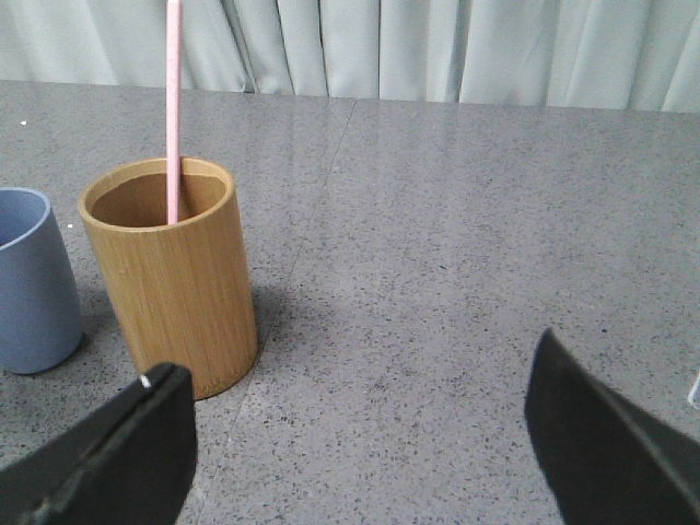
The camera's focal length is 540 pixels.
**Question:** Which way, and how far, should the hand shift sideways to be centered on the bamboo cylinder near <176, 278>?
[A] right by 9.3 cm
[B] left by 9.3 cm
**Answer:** [B] left by 9.3 cm

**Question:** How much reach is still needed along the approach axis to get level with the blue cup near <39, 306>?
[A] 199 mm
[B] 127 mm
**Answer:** [A] 199 mm

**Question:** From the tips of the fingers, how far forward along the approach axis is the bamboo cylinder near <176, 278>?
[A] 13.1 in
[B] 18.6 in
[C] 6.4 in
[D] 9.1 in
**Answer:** [C] 6.4 in

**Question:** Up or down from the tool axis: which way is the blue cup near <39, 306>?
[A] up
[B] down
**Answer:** [B] down

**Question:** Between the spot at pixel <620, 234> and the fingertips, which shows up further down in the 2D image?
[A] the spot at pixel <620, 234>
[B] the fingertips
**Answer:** [B] the fingertips

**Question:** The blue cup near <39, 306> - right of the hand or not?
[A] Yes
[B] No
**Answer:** [B] No

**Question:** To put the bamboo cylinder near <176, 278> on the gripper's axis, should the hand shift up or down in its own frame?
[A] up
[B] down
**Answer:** [B] down

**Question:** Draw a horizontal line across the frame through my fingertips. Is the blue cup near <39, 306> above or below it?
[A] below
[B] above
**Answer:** [B] above

